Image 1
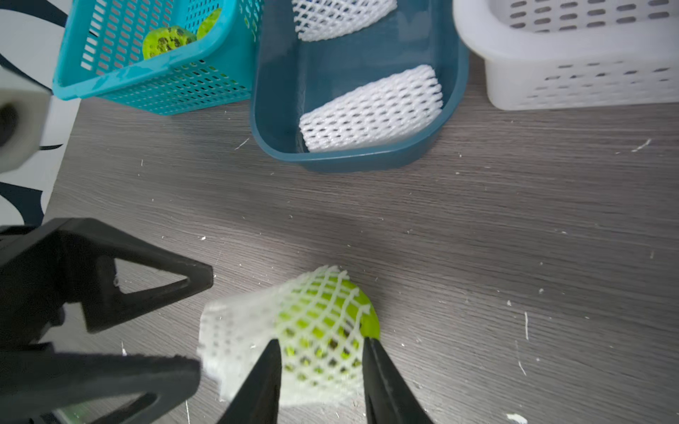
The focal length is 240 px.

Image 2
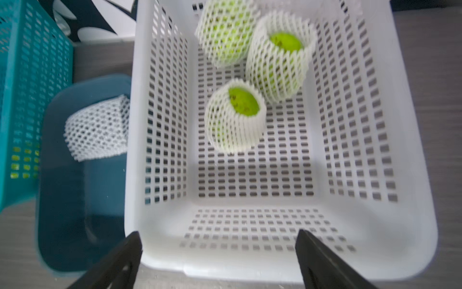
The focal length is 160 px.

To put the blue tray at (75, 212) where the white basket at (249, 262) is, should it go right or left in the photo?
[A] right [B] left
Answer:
A
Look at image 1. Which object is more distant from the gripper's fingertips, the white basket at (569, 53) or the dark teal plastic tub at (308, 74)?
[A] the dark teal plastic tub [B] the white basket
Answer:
A
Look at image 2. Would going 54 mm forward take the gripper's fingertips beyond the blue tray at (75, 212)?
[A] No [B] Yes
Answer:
A
